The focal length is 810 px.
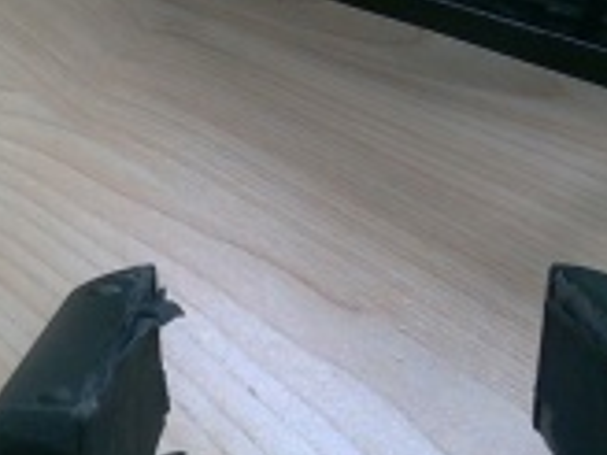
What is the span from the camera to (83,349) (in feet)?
0.258

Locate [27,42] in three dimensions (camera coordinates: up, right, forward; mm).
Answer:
(68, -103, 302)

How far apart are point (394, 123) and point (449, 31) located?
0.137 feet

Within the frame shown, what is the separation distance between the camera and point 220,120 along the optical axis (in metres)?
0.260

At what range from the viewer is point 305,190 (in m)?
0.236

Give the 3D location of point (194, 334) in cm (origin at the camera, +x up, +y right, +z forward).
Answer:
(-2.9, -2.9, 21.1)

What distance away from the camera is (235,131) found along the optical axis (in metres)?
0.256

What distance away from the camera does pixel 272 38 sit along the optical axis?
28.0 centimetres

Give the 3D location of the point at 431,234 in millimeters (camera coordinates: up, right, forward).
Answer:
(-2, 34, 219)

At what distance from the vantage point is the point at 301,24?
28.2 cm

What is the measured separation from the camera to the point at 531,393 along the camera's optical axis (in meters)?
0.186

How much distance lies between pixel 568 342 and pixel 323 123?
0.546 feet

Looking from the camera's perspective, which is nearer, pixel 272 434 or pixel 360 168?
pixel 272 434

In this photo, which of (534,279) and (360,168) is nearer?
(534,279)

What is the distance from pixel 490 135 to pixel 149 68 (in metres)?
0.119

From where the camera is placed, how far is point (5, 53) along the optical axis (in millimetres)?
301

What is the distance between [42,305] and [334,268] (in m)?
0.084

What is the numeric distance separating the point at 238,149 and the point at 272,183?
0.061 ft

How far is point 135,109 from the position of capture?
0.270m

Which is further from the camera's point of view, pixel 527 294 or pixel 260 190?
pixel 260 190
